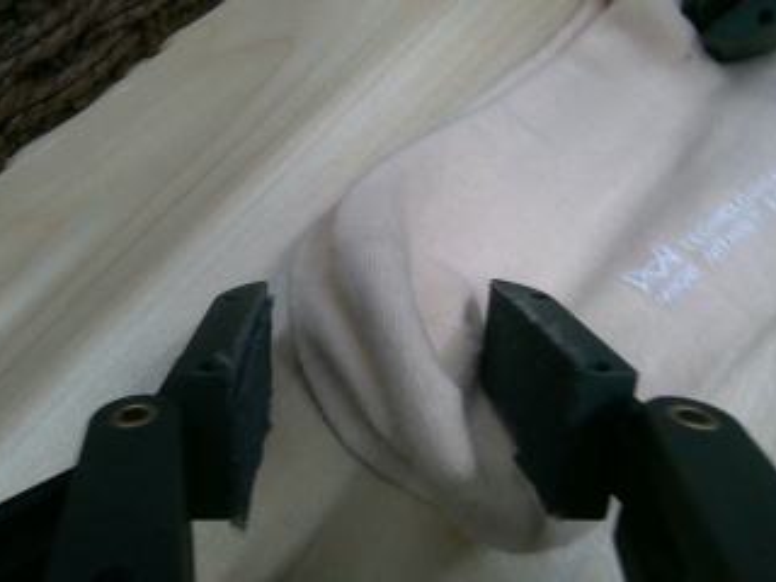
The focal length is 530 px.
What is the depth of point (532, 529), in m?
0.084
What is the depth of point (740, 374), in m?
0.115
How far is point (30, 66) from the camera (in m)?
0.118
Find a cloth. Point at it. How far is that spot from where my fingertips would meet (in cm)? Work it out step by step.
Where the fingertips would meet: pixel (376, 325), depth: about 11.4 cm
Cloth: pixel (634, 185), depth: about 13.1 cm
Ahead = object depth - fingertip depth = 13.1 - 11.4 = 1.7 cm
Right of the fingertips: about 6.6 cm
Down from the fingertips: about -3.4 cm
Straight-line distance = sqrt(ahead^2 + right^2 + down^2) = sqrt(1.7^2 + 6.6^2 + (-3.4)^2) = 7.6 cm
